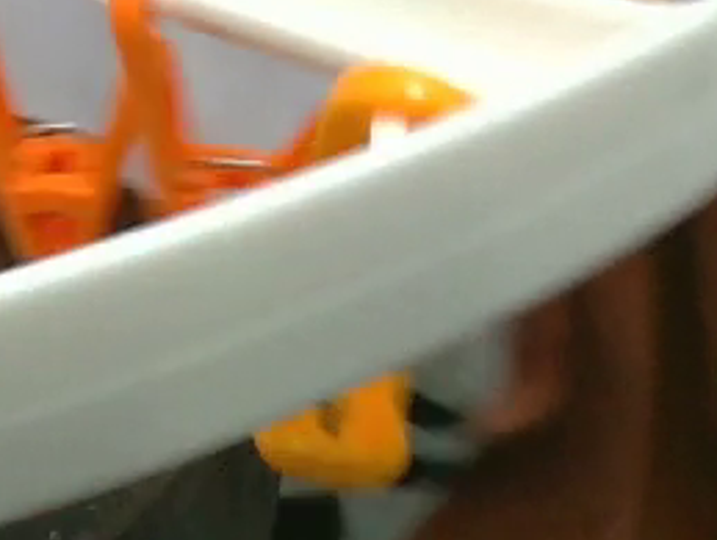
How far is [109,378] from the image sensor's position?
0.081 metres

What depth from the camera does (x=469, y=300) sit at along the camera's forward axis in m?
0.086

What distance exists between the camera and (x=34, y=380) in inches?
3.14

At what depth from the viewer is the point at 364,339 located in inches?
3.32

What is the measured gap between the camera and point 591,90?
83 mm

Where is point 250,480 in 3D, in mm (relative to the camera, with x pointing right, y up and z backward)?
(-13, -26, -136)

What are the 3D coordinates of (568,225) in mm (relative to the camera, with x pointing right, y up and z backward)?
(17, 4, -86)

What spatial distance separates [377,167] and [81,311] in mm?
23

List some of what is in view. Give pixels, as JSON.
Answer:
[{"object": "hanger", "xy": [715, 117]}]

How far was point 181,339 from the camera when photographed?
0.265 ft

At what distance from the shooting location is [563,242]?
0.284 ft

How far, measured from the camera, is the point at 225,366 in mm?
83
